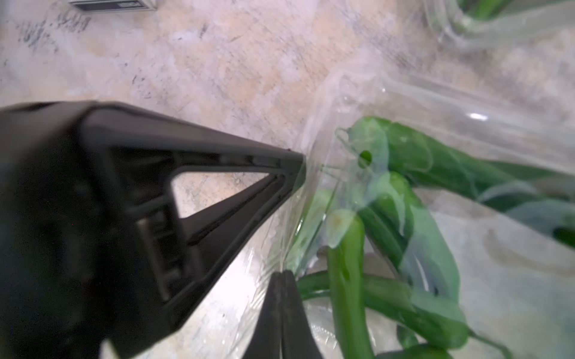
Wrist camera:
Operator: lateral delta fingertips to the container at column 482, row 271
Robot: right by 0.146 m
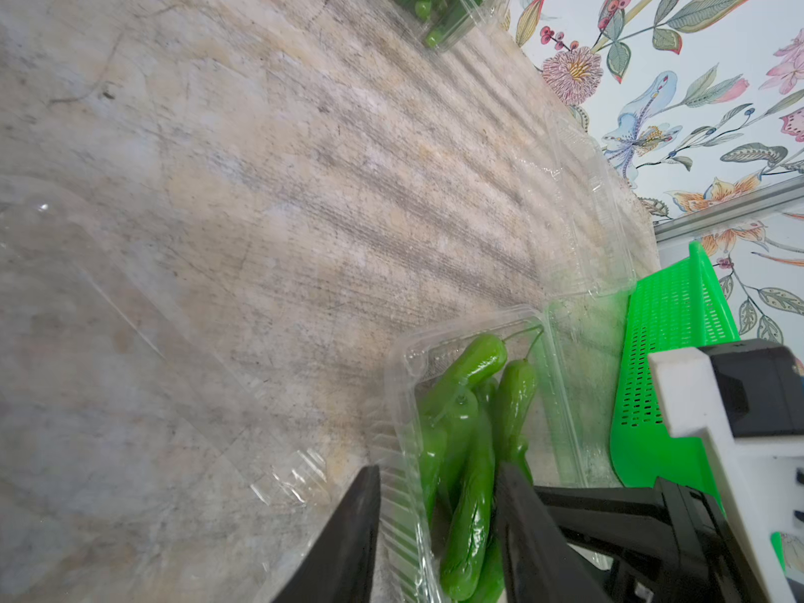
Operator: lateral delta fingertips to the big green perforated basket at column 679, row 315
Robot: right by 0.281 m
